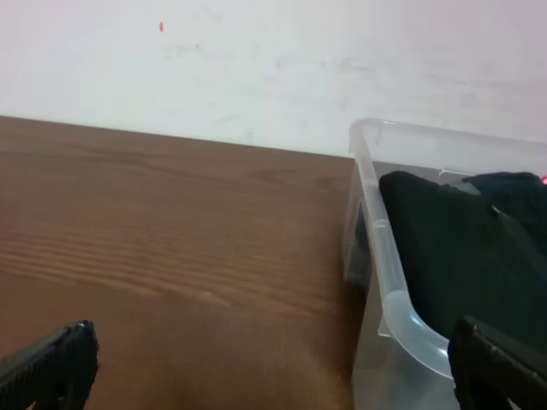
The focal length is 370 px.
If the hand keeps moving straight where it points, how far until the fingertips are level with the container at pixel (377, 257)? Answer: 8.0 cm.
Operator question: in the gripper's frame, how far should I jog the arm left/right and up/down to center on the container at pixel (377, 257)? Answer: Right 5.5 cm / down 2.9 cm.
